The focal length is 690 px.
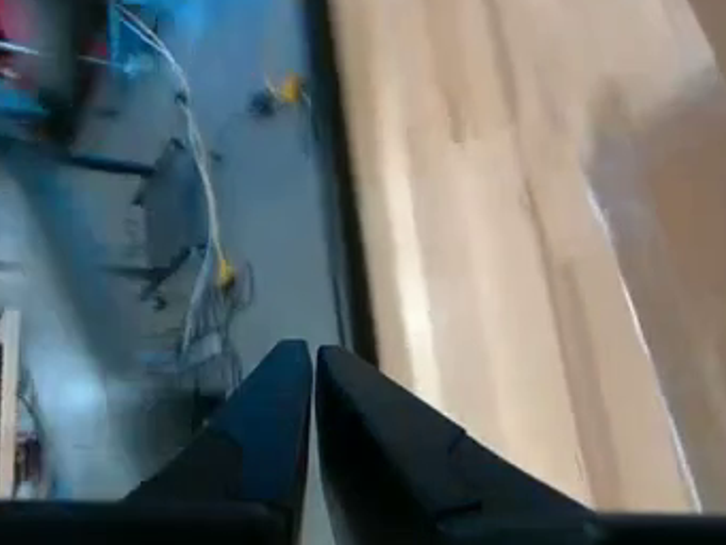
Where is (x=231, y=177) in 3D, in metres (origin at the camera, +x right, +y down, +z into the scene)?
(-0.516, -0.366, 2.620)

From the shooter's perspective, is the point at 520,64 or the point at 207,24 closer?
the point at 520,64

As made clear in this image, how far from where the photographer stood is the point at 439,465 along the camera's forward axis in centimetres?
6.9

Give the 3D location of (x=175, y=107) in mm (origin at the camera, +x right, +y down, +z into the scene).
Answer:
(-861, -757, 3054)

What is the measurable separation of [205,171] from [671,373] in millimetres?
2652

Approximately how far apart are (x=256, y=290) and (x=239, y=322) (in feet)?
0.55

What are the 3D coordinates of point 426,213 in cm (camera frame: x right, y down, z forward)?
(3.6, -3.6, 42.9)

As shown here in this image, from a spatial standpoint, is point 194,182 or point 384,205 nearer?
point 384,205

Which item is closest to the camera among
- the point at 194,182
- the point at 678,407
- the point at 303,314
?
the point at 678,407

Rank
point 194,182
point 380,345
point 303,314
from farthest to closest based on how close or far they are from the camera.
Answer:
point 194,182, point 303,314, point 380,345

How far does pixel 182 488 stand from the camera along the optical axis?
2.36 inches

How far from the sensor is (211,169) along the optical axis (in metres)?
2.76

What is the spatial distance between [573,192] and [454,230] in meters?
0.08

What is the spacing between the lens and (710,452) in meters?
0.29

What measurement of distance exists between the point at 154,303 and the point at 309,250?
131.9 cm

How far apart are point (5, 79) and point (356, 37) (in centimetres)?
36.6

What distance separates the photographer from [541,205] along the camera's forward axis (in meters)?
0.36

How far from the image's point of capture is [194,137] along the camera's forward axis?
2912mm

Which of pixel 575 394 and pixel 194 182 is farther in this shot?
pixel 194 182

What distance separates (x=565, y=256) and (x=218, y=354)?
2351 mm

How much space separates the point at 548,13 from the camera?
36.4 cm

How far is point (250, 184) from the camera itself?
2.48m

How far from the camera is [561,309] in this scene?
348mm
